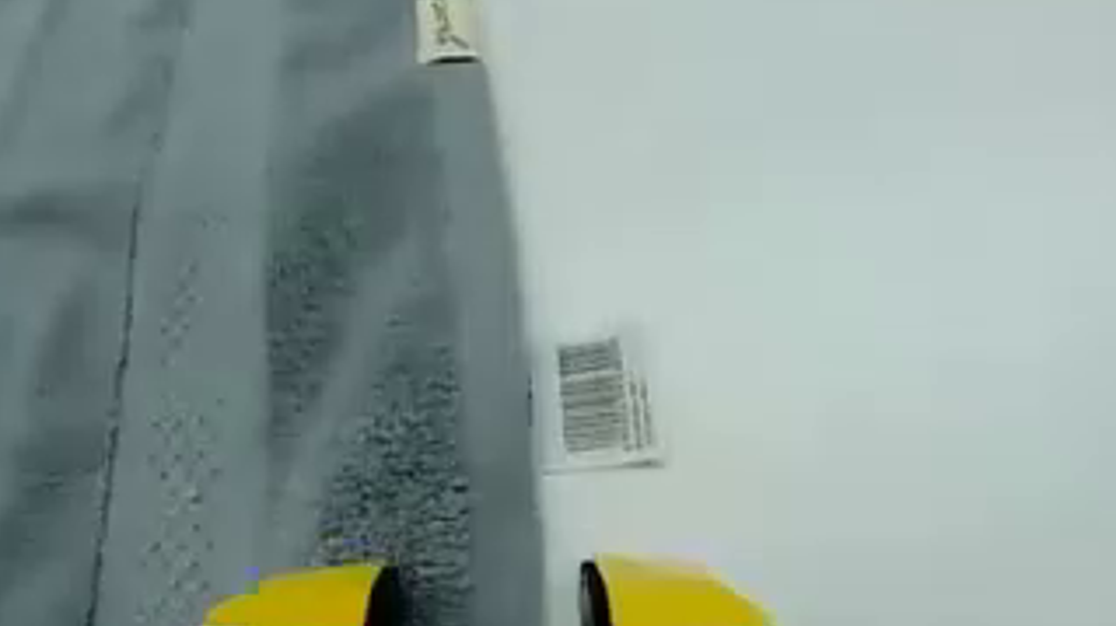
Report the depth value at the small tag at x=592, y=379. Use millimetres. 147 mm
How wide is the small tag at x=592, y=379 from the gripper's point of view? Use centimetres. 2 cm
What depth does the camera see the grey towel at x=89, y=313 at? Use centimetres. 18 cm
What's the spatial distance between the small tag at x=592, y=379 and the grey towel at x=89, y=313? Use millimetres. 134 mm
